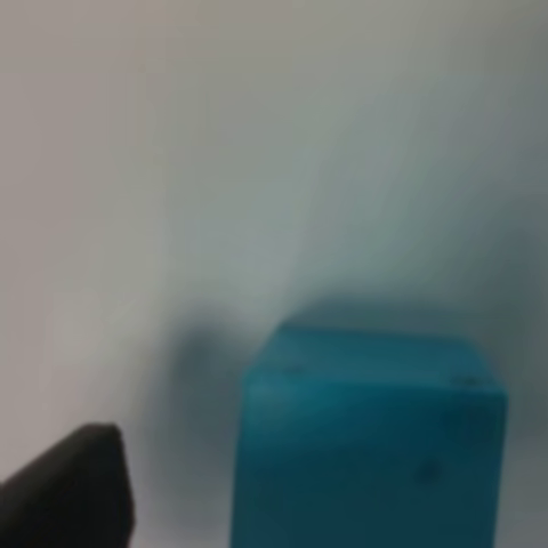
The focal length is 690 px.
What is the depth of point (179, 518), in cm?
13.8
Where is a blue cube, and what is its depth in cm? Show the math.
Pixel: (371, 446)
Edge pixels: (239, 423), (505, 434)
Apparent span = √((505 - 239)² + (434 - 423)²) = 266 px
Actual span ≈ 4.2 cm
Distance from the camera = focal length · actual span / apparent span = 690 · 4.2 / 266 = 10.9 cm
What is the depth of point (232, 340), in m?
0.14
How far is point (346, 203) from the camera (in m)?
0.13
